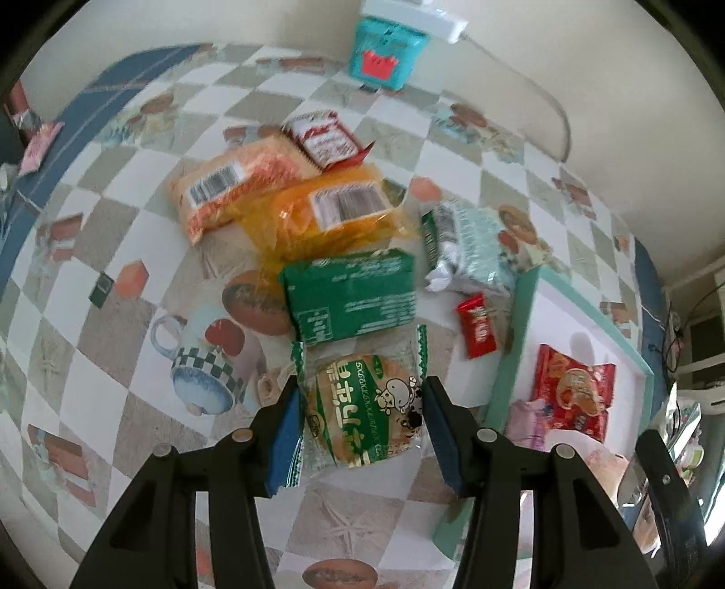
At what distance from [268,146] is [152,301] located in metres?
0.132

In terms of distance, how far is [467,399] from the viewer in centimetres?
17.8

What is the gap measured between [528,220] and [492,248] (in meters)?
0.109

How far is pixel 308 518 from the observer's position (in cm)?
13.6

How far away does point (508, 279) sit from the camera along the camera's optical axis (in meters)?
0.214

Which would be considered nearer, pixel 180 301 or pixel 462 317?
pixel 180 301

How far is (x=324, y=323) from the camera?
14.5cm

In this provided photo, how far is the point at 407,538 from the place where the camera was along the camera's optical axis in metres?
0.143

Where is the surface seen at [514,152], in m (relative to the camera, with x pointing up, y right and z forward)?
(0.204, 0.198, 0.276)

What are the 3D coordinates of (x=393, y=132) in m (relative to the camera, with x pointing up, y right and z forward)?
(0.176, 0.032, 0.233)

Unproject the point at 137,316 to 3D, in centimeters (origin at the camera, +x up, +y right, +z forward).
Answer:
(-0.4, -15.2, 14.4)

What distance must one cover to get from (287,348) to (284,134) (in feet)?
0.540

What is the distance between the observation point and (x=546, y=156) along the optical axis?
0.956ft

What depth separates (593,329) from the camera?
21.6 centimetres

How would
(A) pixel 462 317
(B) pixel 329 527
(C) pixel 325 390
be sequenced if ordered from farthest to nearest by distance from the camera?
(A) pixel 462 317 > (B) pixel 329 527 > (C) pixel 325 390

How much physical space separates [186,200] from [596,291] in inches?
16.13

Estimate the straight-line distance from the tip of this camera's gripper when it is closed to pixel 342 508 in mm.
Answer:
90

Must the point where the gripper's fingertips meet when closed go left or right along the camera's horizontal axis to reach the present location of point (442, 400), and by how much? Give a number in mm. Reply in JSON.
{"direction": "right", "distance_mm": 29}

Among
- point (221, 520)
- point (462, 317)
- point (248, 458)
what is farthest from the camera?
point (462, 317)

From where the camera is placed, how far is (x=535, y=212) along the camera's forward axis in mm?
250

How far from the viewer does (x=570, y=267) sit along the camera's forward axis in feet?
0.791

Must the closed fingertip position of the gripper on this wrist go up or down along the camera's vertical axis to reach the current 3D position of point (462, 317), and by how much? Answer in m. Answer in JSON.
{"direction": "up", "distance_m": 0.030}

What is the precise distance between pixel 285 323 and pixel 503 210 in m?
0.226

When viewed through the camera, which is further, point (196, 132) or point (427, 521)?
point (196, 132)

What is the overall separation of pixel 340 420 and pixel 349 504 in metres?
0.095

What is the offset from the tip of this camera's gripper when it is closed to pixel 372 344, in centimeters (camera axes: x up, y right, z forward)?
(1.4, 0.7, 4.4)
